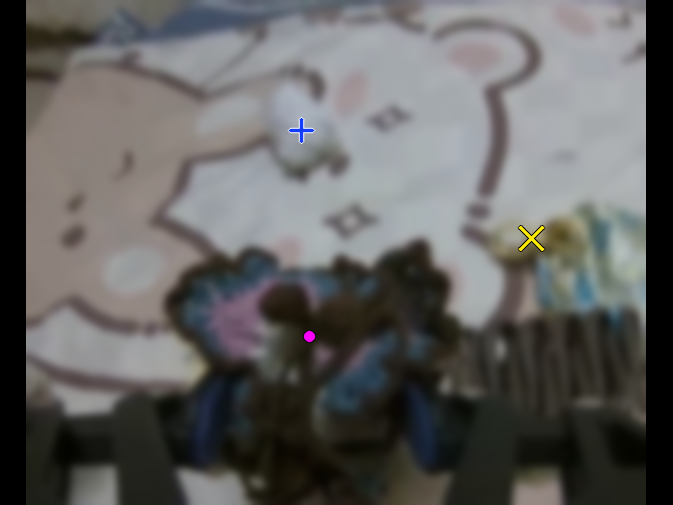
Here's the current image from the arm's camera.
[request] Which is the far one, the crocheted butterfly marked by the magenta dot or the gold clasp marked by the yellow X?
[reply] I think the gold clasp.
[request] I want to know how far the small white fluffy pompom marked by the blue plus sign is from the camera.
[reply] About 36.3 centimeters from the camera.
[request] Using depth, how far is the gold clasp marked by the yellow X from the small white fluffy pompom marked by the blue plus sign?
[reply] 17.6 centimeters
